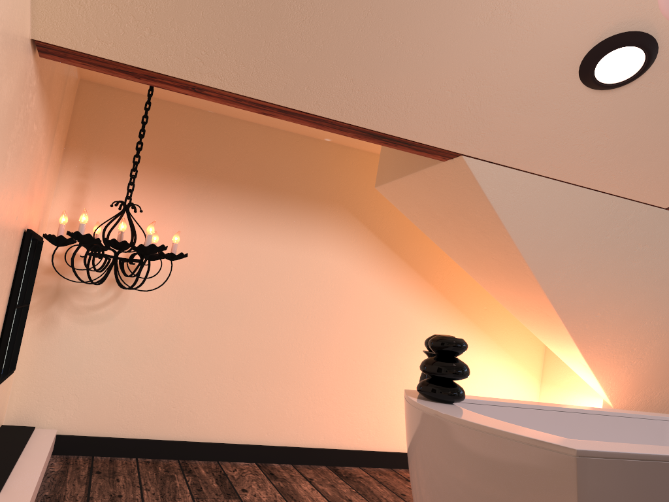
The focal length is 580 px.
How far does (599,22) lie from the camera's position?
1.79 m

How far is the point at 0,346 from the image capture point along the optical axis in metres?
2.27

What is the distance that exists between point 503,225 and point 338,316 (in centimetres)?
129

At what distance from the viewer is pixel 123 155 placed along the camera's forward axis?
3.07m

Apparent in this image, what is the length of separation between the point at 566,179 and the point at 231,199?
1767 mm

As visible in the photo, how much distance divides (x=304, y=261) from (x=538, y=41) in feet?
6.20

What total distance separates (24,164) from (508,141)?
176cm

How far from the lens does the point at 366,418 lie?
354cm

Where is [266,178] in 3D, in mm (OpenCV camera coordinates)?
(-391, -551, 3345)

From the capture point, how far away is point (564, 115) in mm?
2102

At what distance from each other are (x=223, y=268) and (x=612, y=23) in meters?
2.19

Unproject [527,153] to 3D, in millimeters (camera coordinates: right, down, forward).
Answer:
(753, -469, 2258)

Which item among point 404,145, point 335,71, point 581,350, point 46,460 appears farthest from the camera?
point 581,350

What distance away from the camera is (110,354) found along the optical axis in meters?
3.02

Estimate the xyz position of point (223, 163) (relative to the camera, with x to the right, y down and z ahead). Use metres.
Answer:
(-0.62, -0.62, 3.26)

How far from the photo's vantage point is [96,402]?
2.99m

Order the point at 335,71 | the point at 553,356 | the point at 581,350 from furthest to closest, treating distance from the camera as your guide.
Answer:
1. the point at 553,356
2. the point at 581,350
3. the point at 335,71

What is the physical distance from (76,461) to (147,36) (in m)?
2.09

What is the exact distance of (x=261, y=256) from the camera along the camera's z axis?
3312mm

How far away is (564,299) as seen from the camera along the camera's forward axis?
2838 millimetres

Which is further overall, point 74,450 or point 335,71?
point 74,450

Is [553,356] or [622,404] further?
[553,356]

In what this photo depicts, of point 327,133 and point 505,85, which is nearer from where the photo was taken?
point 505,85
